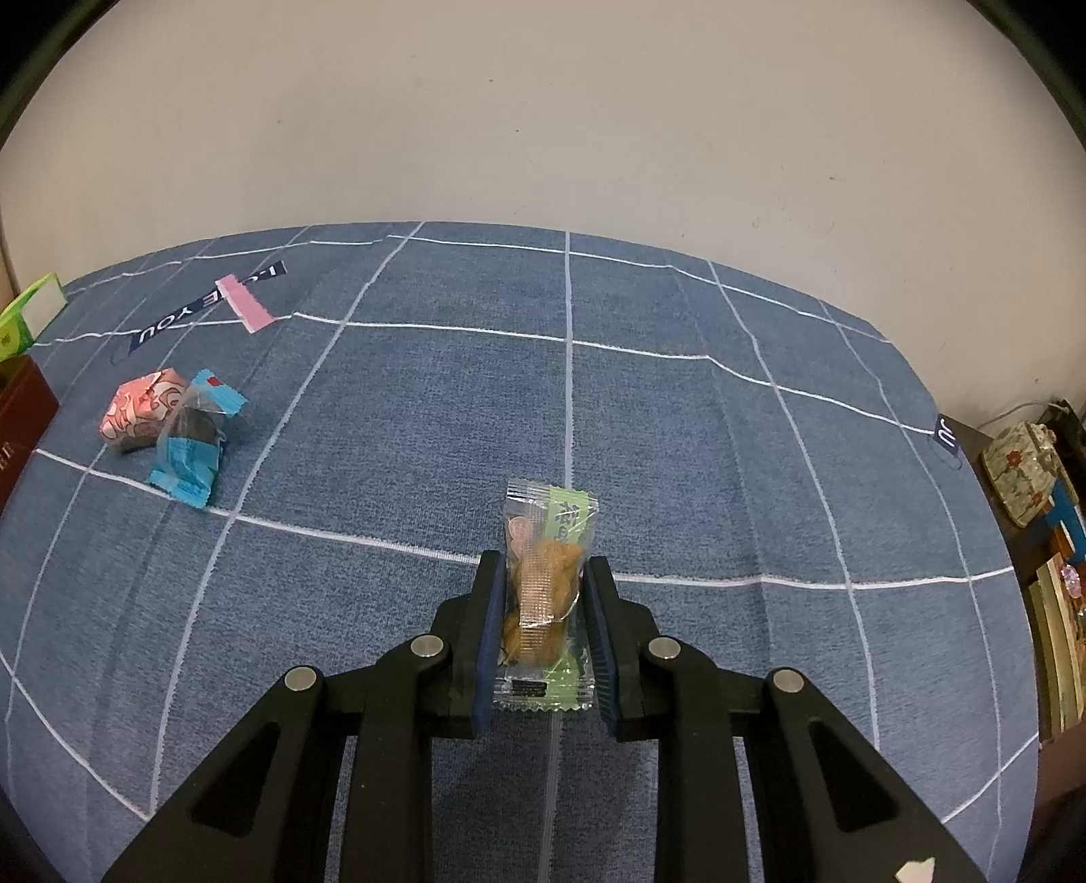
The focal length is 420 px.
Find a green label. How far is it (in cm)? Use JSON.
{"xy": [567, 507], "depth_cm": 13.4}
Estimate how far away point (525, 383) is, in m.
0.19
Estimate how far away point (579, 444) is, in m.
0.17
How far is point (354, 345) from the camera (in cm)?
19.5
